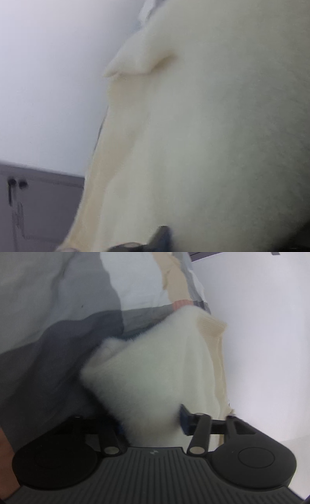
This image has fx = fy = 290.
Can you tell how far the point at [297, 155] is from the camera?
A. 0.14 metres B. 0.09 metres C. 0.35 metres D. 0.23 metres

B

Quick one: depth of the point at [81, 12]?
A. 1.17 metres B. 0.32 metres C. 0.62 metres D. 2.23 metres

A

How far do you reckon the point at [60, 199] is from the point at [81, 12]?
A. 1.01 metres B. 1.49 metres

A

Compare the point at [57, 44] with the point at [60, 199]: which one is closer to the camera?
A. the point at [60, 199] B. the point at [57, 44]

B

How far from the camera would you say the point at [61, 210] is?
A. 0.76 metres B. 0.35 metres C. 1.65 metres D. 3.55 metres

C

Please tell me the depth of the point at [37, 155] as seen from the camera.
A. 2.44 metres B. 0.87 metres C. 1.46 metres

C

Depth to the point at [7, 61], please.
A. 1.91 metres B. 1.21 metres

B

Roughly how far is the point at [61, 210] from the point at [57, 44] in the actual scene?
A. 1.85 metres B. 0.95 metres

B

